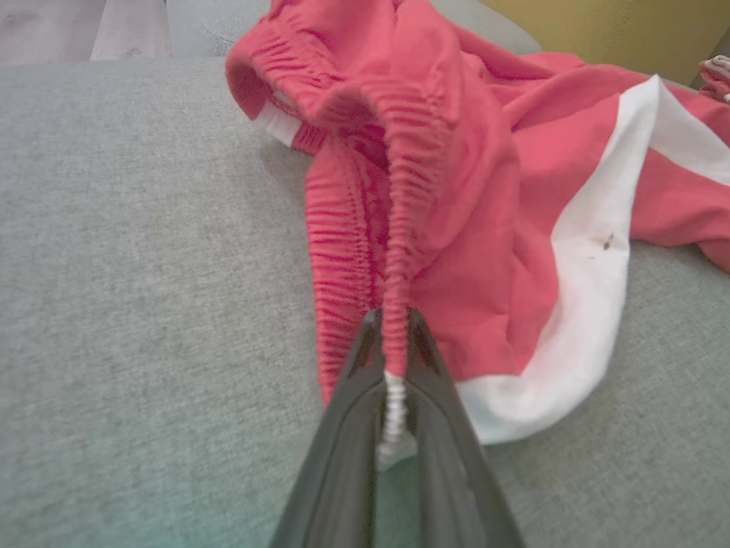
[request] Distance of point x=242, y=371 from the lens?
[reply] 10.4 cm
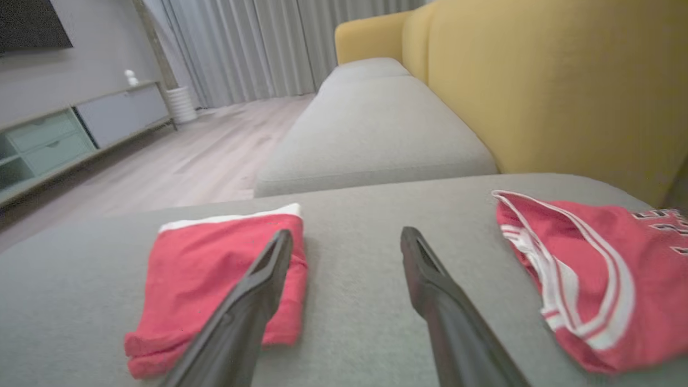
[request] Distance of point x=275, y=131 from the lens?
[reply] 226.2 cm
